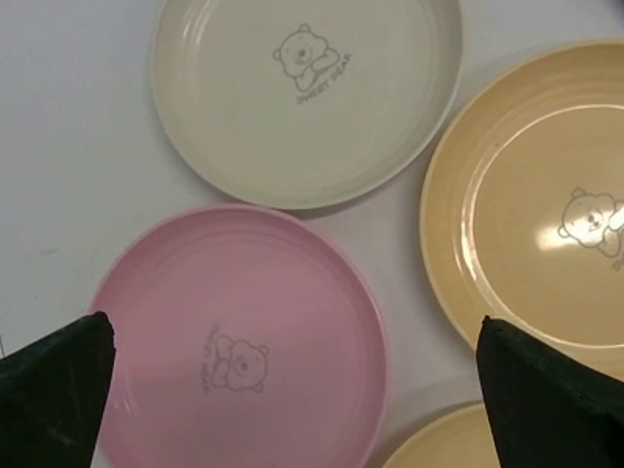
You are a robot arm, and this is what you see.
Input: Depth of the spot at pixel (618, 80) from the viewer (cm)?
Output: Estimated at 34.2 centimeters.
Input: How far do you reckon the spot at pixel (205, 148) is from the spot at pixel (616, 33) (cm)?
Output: 26.1 centimeters or so.
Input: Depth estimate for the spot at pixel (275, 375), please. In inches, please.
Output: About 15.0 inches from the camera.
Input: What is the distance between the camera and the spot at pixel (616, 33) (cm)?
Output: It's roughly 35.6 centimeters from the lens.
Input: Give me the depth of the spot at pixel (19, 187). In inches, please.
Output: It's about 17.4 inches away.
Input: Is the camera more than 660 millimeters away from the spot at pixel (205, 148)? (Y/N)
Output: N
